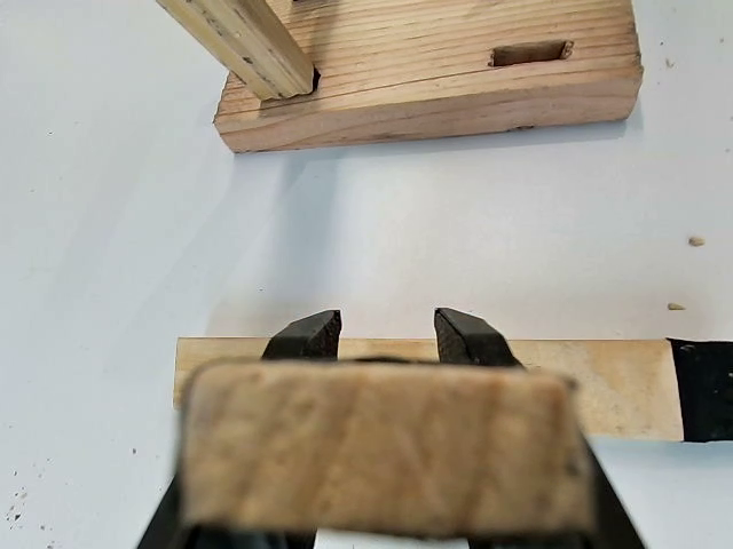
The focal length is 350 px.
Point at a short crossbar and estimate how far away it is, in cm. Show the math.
Position in the image: (378, 446)
Endpoints: (178, 445), (587, 453)
Apparent span = sqrt((587 - 178)^2 + (453 - 445)^2) = 409 px
Physical span ≈ 6.4 cm
Distance = focal length * physical span / apparent span = 350 * 6.4 / 409 = 5.5 cm
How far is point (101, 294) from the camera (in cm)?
23.2
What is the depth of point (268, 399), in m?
0.056
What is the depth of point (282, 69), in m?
0.187
